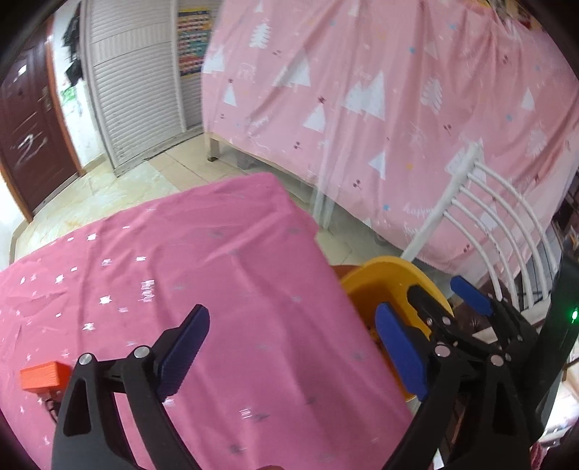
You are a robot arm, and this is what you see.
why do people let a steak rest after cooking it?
resting helps the meat hold onto its juices when you cut it.
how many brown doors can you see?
just one
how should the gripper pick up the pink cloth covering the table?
pinch it gently near an edge and lift slowly so it doesn't drag other things along.
Looking at this photo, what's the depth of the surface at (290, 391)? Measure in mm. No need to be exact.
Roughly 135 millimeters.
The pink star-print tablecloth at pixel (217, 274) and the bin at pixel (383, 278): which of them is farther from the lens?
The bin.
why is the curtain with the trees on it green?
it's actually pink, with white trees
